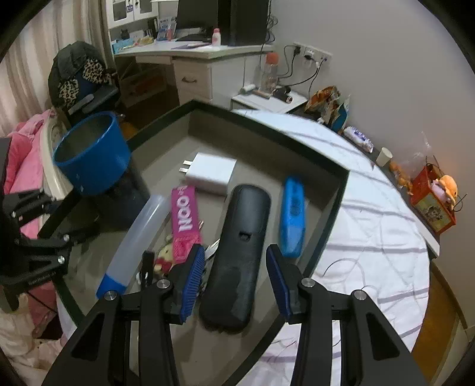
Question: How much is the width of the long black rounded case? Reply in plain English.
Answer: Just about 4.1 centimeters.

Question: How distant is the long black rounded case at 228,296 from the white charger at 208,172? Reply in plain English.
Answer: I get 13.0 centimeters.

